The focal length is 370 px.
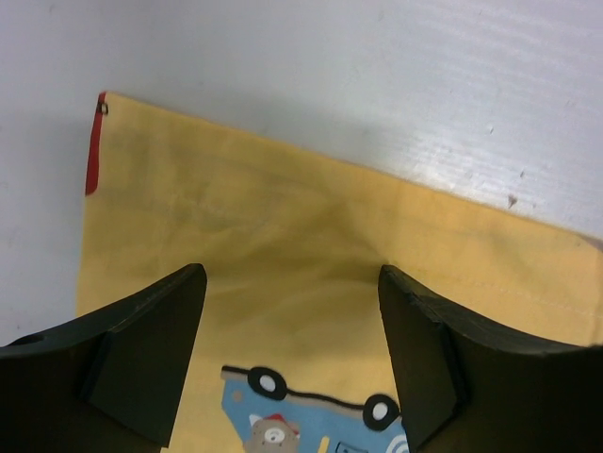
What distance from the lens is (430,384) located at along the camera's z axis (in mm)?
90

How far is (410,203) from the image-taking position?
137 millimetres

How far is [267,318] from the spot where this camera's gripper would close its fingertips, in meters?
0.022

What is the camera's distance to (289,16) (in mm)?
120

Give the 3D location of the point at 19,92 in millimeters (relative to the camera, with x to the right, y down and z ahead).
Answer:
(-101, -49, 130)

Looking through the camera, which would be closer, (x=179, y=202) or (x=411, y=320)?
(x=411, y=320)

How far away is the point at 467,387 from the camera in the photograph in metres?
0.069

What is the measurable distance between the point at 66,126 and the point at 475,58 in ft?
0.477

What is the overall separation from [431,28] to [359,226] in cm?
7.1

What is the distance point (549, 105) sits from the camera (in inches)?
4.93

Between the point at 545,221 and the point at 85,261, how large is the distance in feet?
0.593

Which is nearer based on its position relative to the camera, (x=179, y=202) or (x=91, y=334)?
(x=91, y=334)

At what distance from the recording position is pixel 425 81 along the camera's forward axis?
124mm

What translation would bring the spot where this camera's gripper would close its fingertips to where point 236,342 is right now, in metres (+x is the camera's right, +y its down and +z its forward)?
(-0.023, 0.031, 0.007)

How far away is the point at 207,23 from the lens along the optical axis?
0.121 meters

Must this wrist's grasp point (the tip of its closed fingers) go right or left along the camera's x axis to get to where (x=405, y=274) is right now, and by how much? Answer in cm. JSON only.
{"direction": "right", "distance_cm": 4.2}

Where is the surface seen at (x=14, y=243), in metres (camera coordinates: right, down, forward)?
(-0.117, 0.005, 0.147)

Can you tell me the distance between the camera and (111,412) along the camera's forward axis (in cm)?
7.9

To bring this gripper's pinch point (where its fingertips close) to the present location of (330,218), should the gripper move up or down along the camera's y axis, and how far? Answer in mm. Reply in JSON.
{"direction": "up", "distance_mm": 21}

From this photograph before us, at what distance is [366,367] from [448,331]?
87mm

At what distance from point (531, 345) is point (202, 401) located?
0.145 m

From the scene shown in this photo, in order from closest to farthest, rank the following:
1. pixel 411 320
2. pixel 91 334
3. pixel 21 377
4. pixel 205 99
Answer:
1. pixel 21 377
2. pixel 91 334
3. pixel 411 320
4. pixel 205 99

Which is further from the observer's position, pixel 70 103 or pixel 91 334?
pixel 70 103

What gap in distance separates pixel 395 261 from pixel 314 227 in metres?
0.035

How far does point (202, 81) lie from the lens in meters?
0.126

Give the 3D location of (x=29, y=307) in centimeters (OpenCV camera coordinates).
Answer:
(-11.8, 3.2, 15.6)

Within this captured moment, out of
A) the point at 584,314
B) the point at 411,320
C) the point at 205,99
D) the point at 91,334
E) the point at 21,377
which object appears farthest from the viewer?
the point at 584,314
